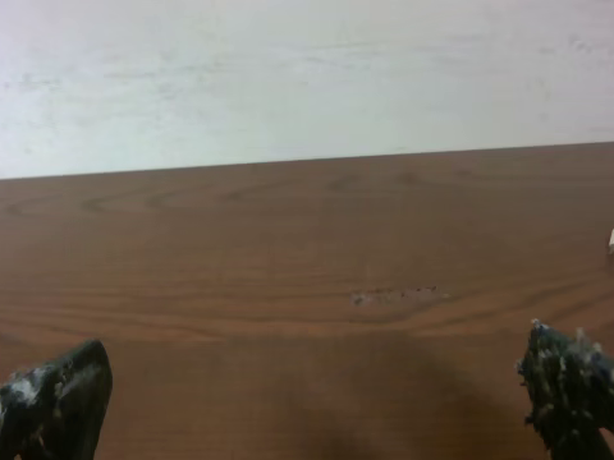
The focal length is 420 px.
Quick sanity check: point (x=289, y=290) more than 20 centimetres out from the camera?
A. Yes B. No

A.

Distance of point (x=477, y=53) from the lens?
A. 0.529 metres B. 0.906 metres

A.

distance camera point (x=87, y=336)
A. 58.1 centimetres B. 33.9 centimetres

B.

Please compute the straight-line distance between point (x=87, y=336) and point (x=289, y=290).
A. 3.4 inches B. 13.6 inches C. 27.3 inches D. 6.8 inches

D.

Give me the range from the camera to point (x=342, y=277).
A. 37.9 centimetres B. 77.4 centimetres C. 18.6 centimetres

A.

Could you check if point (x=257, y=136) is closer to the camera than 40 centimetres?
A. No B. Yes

A.

